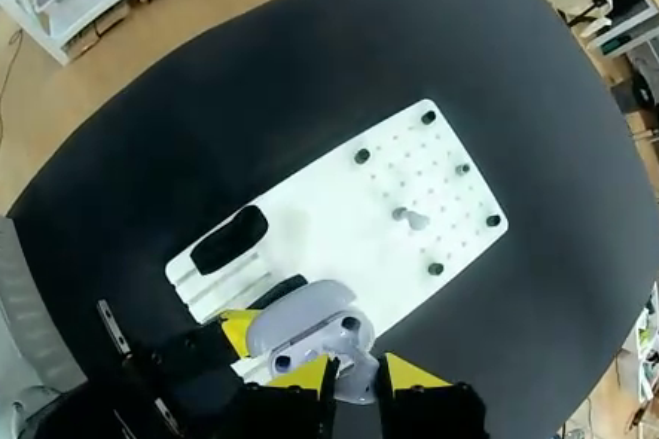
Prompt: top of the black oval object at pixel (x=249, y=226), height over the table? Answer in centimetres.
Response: 4 cm.

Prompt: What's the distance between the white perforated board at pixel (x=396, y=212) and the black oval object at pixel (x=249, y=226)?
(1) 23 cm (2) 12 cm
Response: 2

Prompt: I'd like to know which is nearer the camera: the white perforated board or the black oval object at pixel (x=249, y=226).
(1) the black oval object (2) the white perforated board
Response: 1

